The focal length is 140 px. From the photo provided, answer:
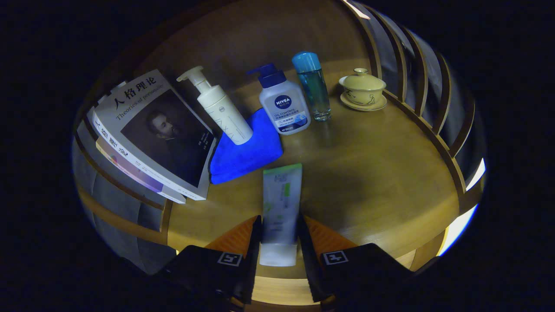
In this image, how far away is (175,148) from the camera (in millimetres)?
181

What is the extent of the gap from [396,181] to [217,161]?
0.884 ft

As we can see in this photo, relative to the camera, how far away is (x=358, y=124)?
7.95 inches

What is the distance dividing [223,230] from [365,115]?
31.7cm

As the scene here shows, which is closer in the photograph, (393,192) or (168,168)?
(393,192)

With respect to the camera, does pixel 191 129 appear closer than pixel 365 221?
No

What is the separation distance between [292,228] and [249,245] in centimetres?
5.1

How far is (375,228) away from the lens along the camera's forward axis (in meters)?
0.111

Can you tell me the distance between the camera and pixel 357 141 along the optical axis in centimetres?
18.5

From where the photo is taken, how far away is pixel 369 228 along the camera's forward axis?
4.49 inches

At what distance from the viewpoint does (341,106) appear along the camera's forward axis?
241 mm

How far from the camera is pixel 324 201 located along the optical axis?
155 millimetres

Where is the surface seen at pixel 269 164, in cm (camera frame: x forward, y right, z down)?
(21.9, -1.8, 0.4)

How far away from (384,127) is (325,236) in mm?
204

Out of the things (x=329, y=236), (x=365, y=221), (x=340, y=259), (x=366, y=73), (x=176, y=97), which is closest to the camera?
(x=340, y=259)

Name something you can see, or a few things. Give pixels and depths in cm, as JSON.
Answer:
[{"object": "dark blue pump", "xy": [282, 104], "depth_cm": 18.3}, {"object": "saucer", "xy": [364, 107], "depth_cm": 19.3}, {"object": "blue cap", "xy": [306, 61], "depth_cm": 13.5}]

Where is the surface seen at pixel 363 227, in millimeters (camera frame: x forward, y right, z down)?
(118, 89, 81)

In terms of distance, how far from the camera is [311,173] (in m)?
0.185
